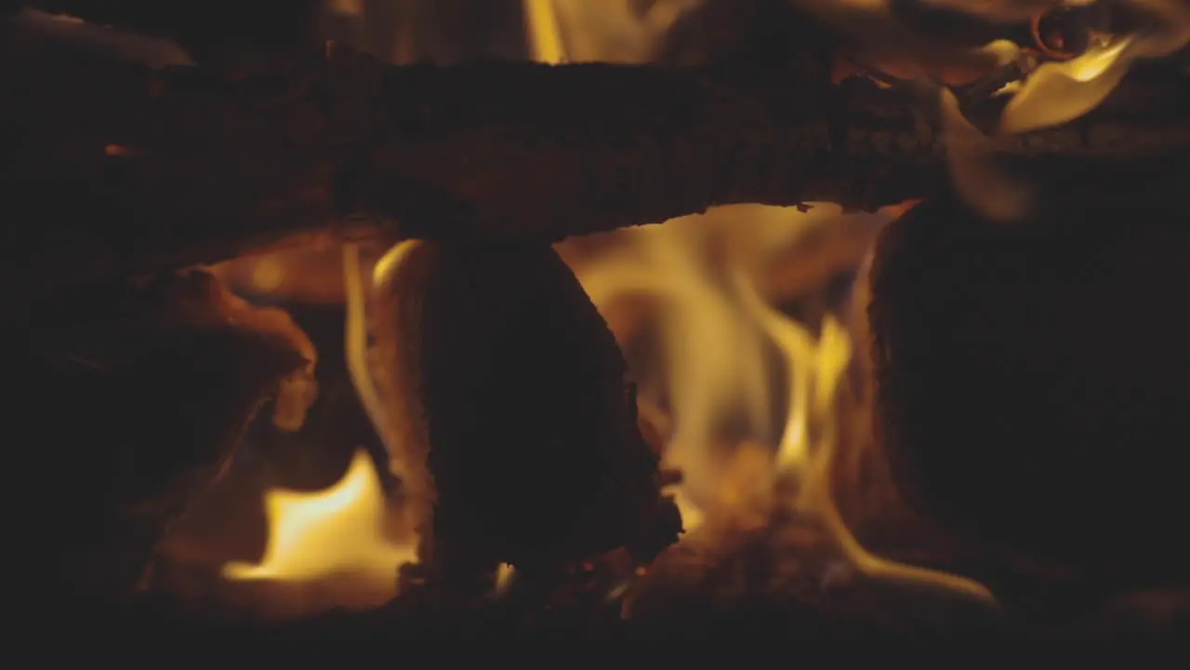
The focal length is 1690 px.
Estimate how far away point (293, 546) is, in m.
0.73
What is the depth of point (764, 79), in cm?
68.8
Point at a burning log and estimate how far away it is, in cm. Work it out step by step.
Position in the image: (512, 414)
Endpoints: (429, 242), (581, 559)
Size in the image = √((581 - 429)² + (559 - 242)²) = 352 px
Physical size ≈ 14.0 cm
Distance = focal length × physical size / size in the image = 1690 × 14.0 / 352 = 67.2 cm
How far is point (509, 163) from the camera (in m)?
0.64
